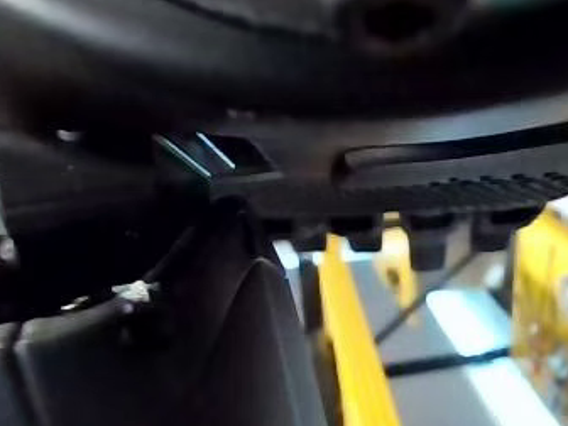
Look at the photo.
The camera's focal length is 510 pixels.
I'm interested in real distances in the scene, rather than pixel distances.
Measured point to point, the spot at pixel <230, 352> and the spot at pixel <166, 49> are 3 cm apart.
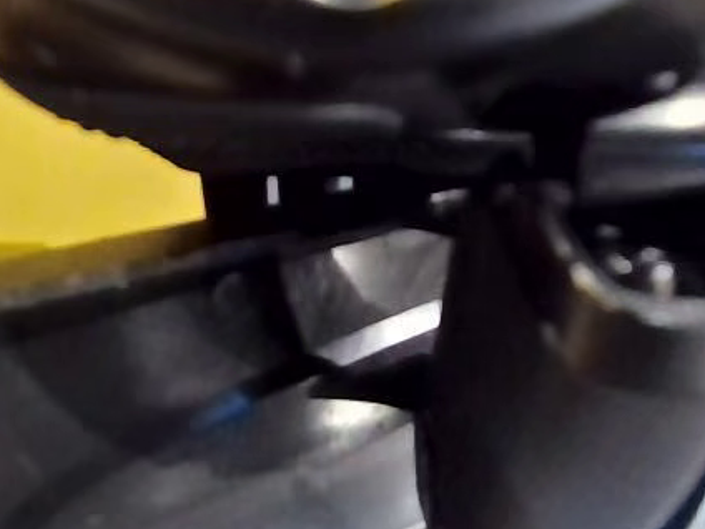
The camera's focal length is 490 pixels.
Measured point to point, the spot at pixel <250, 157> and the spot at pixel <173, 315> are 4 cm apart.
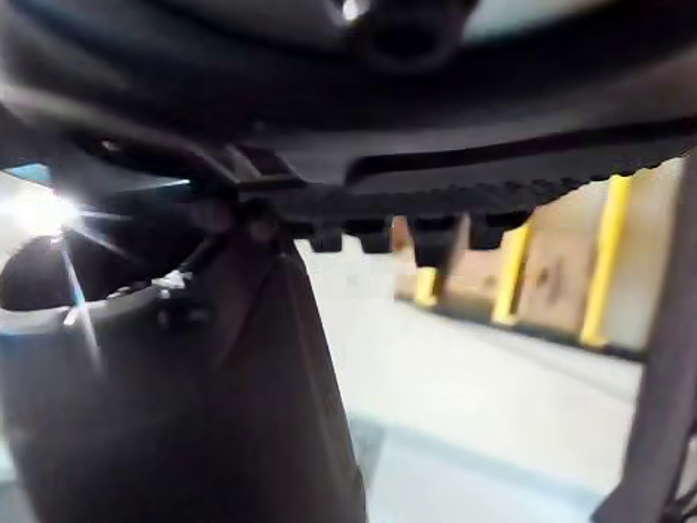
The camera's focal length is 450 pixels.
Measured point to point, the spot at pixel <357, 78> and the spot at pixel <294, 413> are 5 cm apart.
